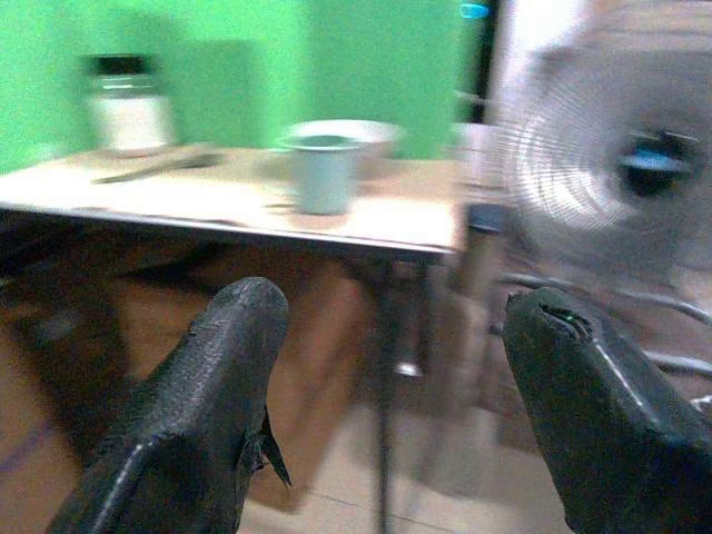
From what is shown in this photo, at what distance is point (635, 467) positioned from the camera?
6.1 centimetres

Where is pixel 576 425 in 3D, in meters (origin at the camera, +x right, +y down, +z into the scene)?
(0.035, 0.026, 0.072)

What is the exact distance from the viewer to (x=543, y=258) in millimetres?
840

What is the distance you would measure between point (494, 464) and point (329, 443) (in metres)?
0.365

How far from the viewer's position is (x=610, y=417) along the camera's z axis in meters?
0.064

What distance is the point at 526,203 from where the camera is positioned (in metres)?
0.792

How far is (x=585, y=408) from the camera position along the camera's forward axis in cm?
7.0

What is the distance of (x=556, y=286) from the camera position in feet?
2.766

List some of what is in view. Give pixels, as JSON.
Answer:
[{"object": "cup", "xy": [325, 172]}]

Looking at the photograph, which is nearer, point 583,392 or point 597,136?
point 583,392

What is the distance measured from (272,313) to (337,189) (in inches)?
16.85

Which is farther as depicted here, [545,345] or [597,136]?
[597,136]

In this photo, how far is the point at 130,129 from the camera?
2.551ft

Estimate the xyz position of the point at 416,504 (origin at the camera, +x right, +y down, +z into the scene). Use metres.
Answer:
(0.113, 0.475, 0.900)

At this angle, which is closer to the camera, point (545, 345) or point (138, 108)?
point (545, 345)

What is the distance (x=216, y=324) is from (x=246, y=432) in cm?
1.8

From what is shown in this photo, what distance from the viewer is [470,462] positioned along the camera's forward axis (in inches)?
37.50

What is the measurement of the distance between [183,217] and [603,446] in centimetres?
52.3
